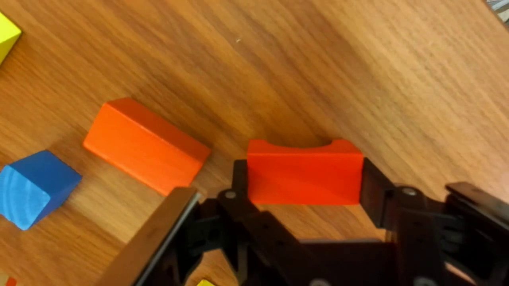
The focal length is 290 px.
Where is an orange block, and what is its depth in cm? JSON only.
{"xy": [133, 138], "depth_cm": 15.1}
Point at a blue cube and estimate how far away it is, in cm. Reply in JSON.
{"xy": [39, 181], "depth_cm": 16.4}
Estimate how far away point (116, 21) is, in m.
0.17
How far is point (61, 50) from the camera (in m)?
0.17
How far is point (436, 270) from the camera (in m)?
0.07
